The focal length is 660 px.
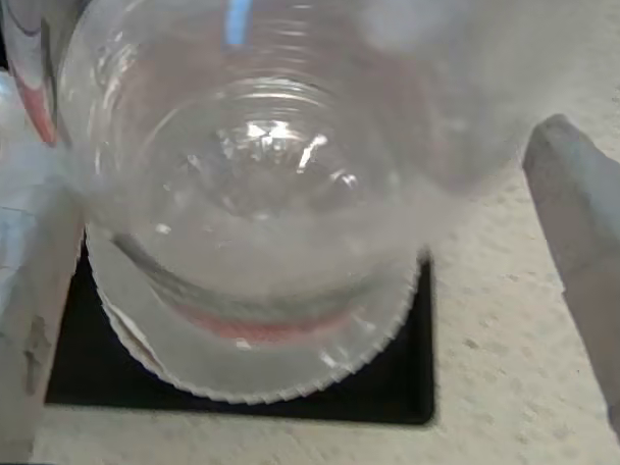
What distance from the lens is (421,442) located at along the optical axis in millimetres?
220

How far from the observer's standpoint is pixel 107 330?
0.208 metres

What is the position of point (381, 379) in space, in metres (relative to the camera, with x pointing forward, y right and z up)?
(0.214, 0.022, -0.046)

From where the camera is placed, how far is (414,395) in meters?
0.212

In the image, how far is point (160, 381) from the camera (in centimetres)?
20.7

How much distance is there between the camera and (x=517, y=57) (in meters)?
0.262

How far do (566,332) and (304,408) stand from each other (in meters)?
0.096

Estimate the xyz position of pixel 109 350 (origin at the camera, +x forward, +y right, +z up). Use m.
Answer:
(0.207, -0.064, -0.037)

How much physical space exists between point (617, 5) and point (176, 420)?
0.237 m

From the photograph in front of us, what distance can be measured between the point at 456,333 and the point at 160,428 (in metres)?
0.103

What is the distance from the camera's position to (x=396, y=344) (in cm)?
22.0

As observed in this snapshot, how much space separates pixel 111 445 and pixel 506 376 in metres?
0.131

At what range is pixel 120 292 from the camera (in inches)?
7.68

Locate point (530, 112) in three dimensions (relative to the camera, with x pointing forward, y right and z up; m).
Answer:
(0.257, 0.084, 0.046)

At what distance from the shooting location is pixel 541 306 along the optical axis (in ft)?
0.778

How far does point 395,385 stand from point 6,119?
0.500 ft

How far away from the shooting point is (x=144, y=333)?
0.193 meters
